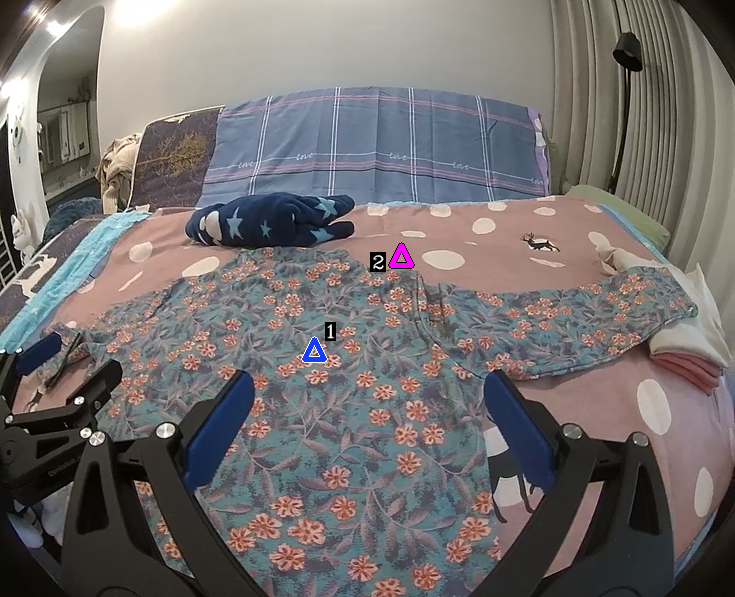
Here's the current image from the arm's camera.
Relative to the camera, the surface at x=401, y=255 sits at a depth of 439 mm.
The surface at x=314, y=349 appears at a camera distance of 279 mm.
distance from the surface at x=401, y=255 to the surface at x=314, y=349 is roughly 225 mm
